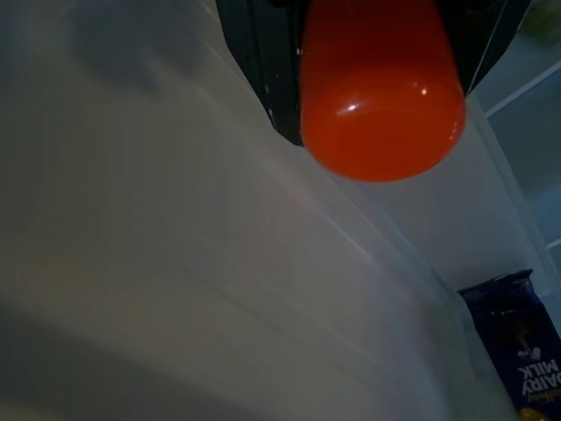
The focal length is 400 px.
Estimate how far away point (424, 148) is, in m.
0.070
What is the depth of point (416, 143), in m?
0.069
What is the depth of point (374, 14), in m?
0.064
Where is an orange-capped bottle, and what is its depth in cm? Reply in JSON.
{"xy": [380, 75], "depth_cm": 6.2}
